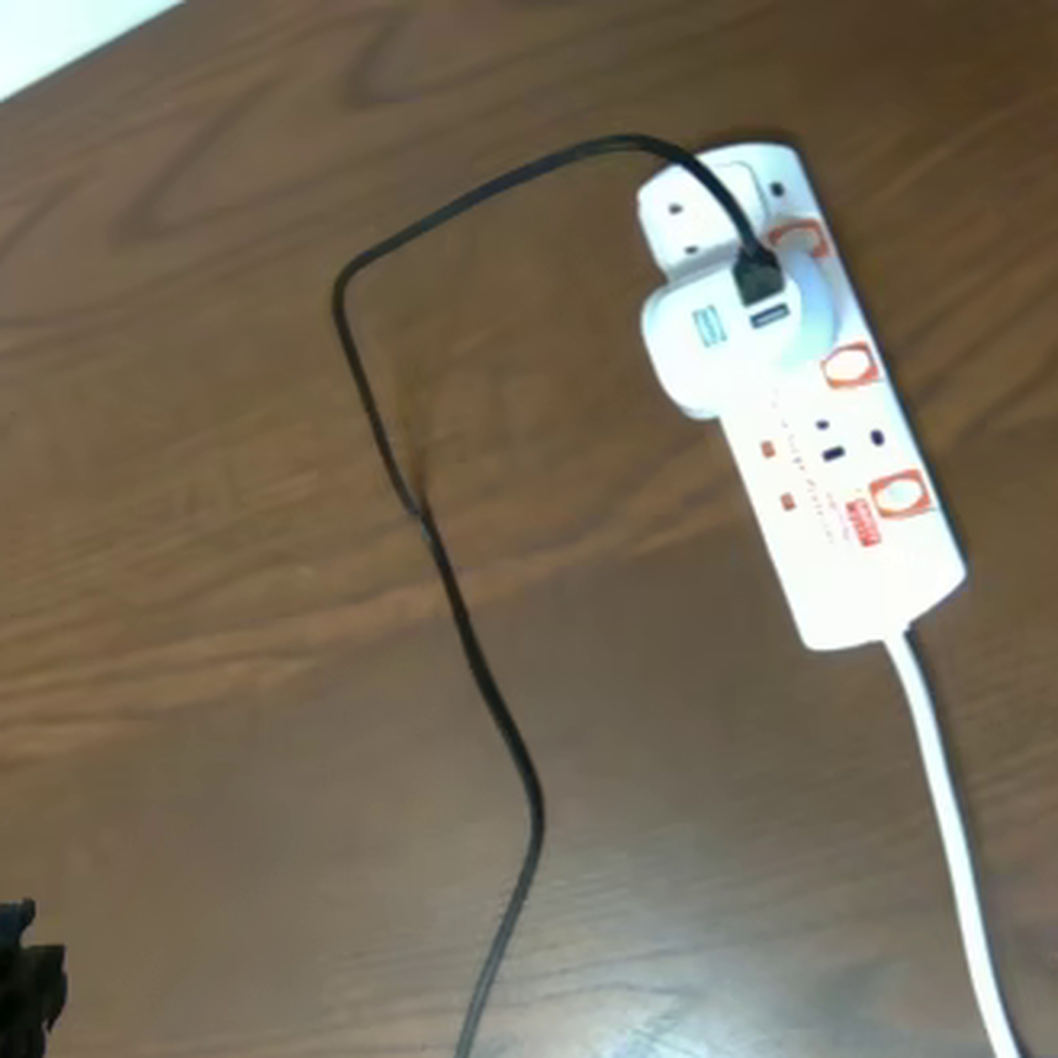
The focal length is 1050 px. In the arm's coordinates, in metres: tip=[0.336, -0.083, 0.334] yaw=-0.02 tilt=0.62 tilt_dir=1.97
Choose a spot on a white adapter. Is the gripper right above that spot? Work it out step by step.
White adapter: pixel (712, 339)
Spot straight below the gripper: (754, 766)
Offset right in the picture ≈ -0.007 m
Offset up in the picture ≈ 0.158 m
Picture right, in the arm's axes = (cos(yaw), sin(yaw)) = (cos(-0.02), sin(-0.02)) = (1.000, -0.020)
Picture up, in the arm's axes = (-sin(yaw), cos(yaw)) = (0.020, 1.000)
Move = offset right * picture right + offset up * picture up = -0.007 * (1.000, -0.020) + 0.158 * (0.020, 1.000) = (-0.004, 0.158) m
Target = tip + move = (0.336, -0.083) + (-0.004, 0.158) = (0.332, 0.075) m
Distance to move = sqrt((-0.004)^2 + 0.158^2) = 0.158 m
Lined up (within 0.02 m)? 0.158 >= 0.02, so no
